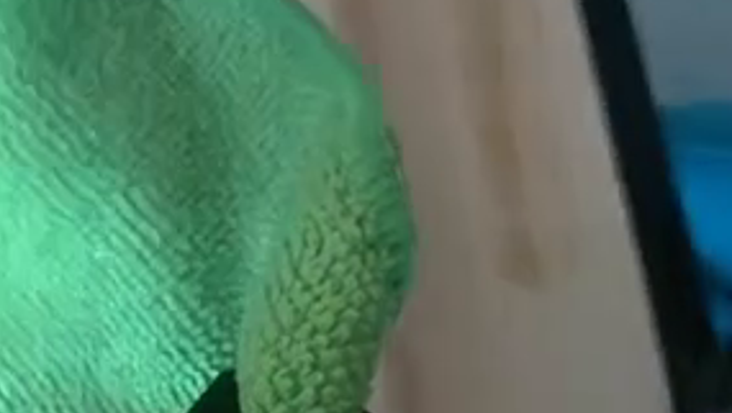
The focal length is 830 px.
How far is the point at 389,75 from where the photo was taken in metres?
0.295

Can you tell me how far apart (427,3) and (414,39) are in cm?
1.7

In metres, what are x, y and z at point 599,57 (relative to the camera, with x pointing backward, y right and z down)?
(-0.326, 0.082, -0.053)

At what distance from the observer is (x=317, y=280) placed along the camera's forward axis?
0.093 metres

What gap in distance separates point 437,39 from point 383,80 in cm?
2.8

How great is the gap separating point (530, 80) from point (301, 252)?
0.231 m

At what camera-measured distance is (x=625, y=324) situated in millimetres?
286

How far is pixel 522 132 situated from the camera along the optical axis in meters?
0.303

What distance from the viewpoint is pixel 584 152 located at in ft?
1.011

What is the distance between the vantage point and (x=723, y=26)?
153.0cm

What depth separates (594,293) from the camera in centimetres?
28.7

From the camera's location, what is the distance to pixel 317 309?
0.091 m

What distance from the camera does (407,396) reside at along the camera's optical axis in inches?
9.90

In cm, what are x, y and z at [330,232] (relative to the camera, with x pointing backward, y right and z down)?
(-9.6, -0.4, 0.3)

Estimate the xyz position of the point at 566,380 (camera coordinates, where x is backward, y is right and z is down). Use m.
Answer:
(-0.271, 0.061, 0.055)
